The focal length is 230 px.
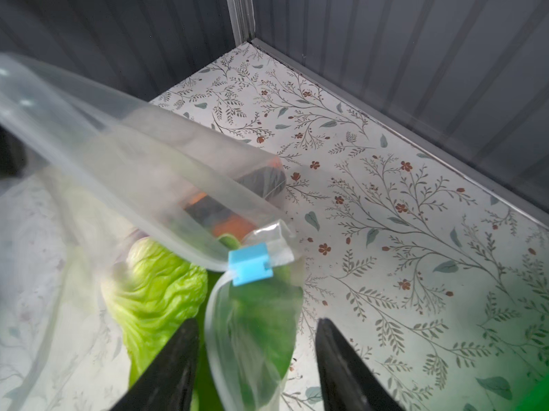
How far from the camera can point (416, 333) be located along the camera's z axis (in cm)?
29.3

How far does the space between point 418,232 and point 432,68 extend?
0.235 m

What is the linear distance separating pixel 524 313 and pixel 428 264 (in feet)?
0.339

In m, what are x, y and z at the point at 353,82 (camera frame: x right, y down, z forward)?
(0.161, -0.241, 0.488)

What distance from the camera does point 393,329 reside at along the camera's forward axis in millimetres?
296

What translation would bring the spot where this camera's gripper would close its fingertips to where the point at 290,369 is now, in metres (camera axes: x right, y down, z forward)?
(0.026, 0.136, 0.187)

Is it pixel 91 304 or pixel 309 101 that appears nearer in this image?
pixel 91 304

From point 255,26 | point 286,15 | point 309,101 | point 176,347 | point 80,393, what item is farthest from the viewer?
point 255,26

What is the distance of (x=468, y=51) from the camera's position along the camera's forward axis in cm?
32.2

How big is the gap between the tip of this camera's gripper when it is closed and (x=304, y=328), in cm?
23.3

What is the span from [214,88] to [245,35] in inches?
8.91

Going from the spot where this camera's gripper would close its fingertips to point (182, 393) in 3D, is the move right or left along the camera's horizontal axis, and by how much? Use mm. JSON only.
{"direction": "left", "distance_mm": 23}

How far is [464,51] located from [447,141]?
136mm

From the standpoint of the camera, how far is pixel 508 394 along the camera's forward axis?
0.871 ft

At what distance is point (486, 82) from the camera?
1.075ft

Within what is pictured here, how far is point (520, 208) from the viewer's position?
0.352 m

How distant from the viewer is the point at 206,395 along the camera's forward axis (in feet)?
0.296

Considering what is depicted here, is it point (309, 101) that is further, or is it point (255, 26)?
point (255, 26)

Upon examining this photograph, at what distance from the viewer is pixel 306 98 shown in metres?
0.486

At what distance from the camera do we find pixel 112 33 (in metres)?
0.445

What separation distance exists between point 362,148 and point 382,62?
147 mm

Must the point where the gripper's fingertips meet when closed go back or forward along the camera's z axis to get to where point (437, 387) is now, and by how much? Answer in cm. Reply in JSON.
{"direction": "forward", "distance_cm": 17.5}

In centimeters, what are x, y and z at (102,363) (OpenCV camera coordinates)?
(-23.0, 19.8, 29.5)

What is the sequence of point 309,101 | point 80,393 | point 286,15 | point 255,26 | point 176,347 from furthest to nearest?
point 255,26 → point 286,15 → point 309,101 → point 80,393 → point 176,347

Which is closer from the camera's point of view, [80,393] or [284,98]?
[80,393]

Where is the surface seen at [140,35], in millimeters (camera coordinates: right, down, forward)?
(-296, -353, 481)

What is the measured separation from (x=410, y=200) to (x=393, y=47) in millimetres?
236
